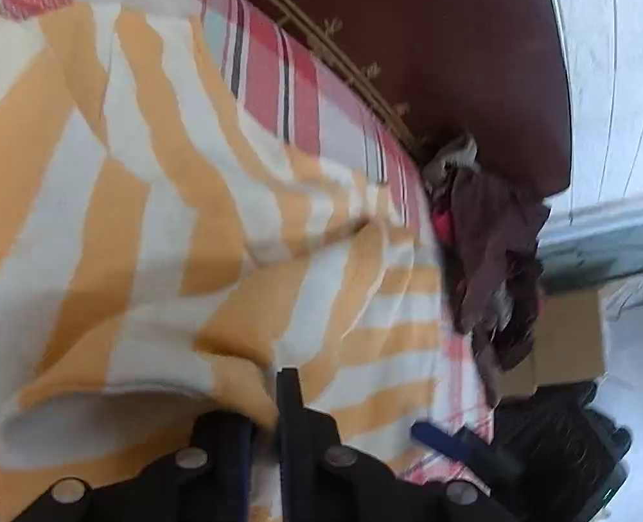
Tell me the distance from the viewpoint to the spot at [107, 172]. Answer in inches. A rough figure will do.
5 inches

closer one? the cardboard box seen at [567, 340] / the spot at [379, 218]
the spot at [379, 218]

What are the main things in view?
A striped cloth, a plaid fabric beneath it, a dark brown panel, a heap of dark cloth, a cardboard box and black robot parts are in view.

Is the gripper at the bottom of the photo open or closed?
The gripper looks open, with a gap between its black fingers.

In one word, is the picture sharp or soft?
Soft

